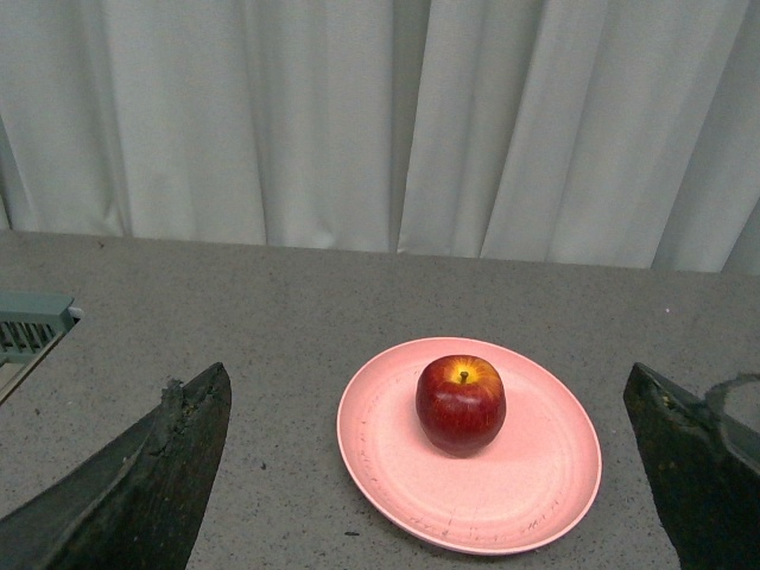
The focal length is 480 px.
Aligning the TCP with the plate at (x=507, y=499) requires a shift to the right.
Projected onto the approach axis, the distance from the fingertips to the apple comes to twenty-one centimetres.
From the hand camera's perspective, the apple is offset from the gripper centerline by twenty centimetres down.
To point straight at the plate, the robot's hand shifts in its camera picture down.
